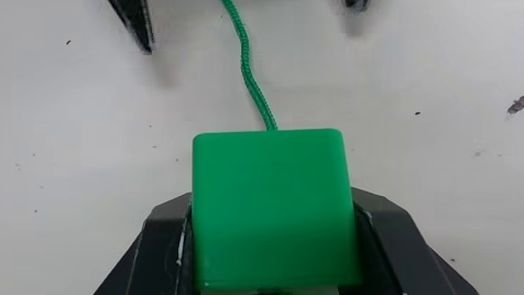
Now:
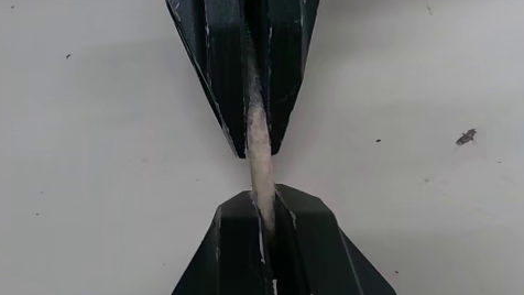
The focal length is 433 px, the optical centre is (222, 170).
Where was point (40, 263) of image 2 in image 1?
[39, 265]
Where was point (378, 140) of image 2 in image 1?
[418, 112]
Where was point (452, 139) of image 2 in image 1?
[504, 107]
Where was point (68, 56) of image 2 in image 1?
[68, 41]
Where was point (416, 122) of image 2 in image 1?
[460, 91]
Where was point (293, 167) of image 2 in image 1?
hidden
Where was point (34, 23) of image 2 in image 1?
[32, 10]
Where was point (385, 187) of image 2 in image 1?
[431, 164]
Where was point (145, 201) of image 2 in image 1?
[156, 192]
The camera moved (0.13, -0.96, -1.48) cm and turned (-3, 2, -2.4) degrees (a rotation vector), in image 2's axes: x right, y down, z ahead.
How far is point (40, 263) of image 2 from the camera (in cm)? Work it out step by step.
Same point in image 1: (39, 265)
Lens distortion: small
Without the rotation = (39, 265) rotated by (3, -2, 2.4) degrees = (19, 235)
Disparity in y = 235 - 263 = -28 px
Pixels from centre = 235 - 170 = 65 px
Depth = (focal length * move down - pixels from centre * move ahead) / disparity = (433 * (-0.96) - 65 * (-1.48)) / (-28) = (-415.68 - (-96.2)) / (-28) = -319.48 / (-28) = 11.4 cm
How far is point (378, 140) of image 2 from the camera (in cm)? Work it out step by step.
Same point in image 1: (418, 112)
Lens distortion: small
Without the rotation = (418, 112) rotated by (3, -2, 2.4) degrees = (404, 98)
Disparity in y = 98 - 140 = -42 px
Pixels from centre = 98 - 170 = -72 px
Depth = (focal length * move down - pixels from centre * move ahead) / disparity = (433 * (-0.96) - (-72) * (-1.48)) / (-42) = (-415.68 - 106.56) / (-42) = -522.24 / (-42) = 12.4 cm
